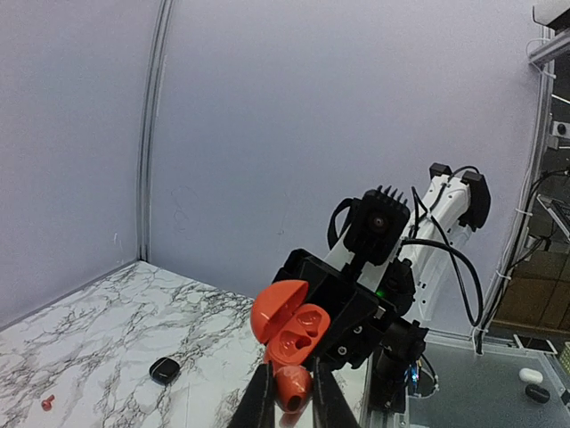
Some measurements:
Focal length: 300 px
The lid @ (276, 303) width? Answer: 0.021 m
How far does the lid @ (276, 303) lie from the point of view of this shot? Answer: 0.146 m
